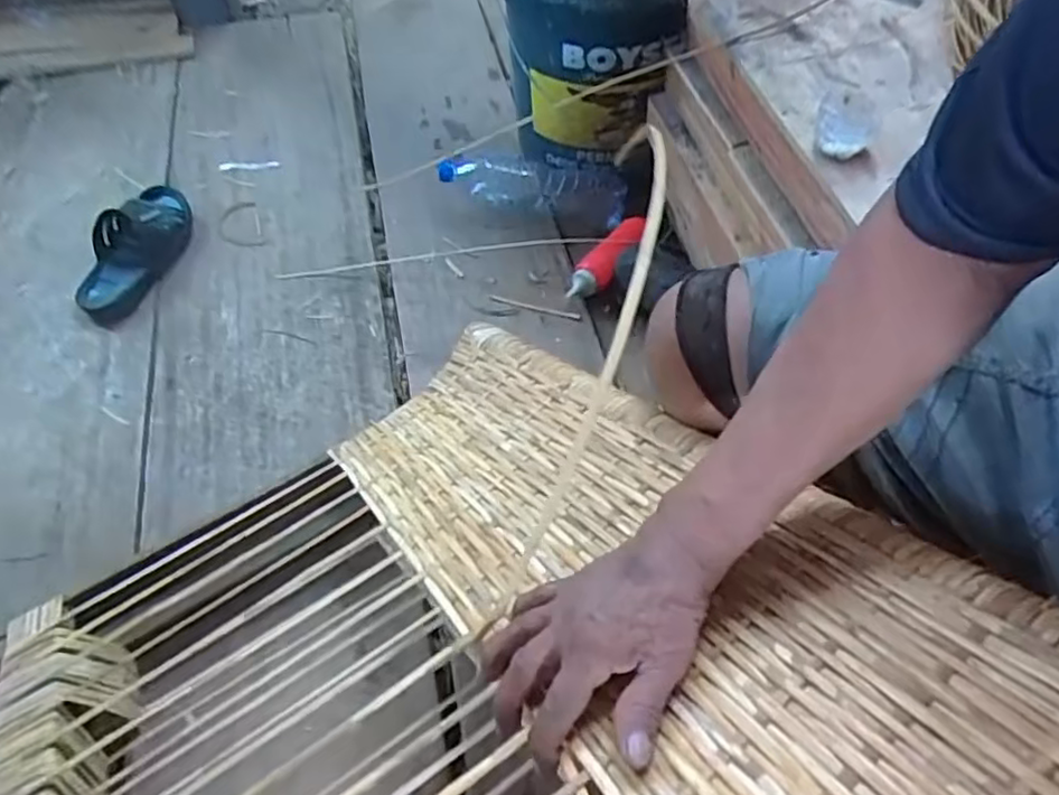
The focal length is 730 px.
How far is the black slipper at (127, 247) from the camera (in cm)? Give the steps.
Opposite edges: (179, 190), (78, 307)
Real span across the line of sight ≈ 22.0 cm
Span in the image = √((179 - 78)² + (307 - 190)²) = 155 px
Depth = focal length × real span / span in the image = 730 × 22.0 / 155 = 103.6 cm
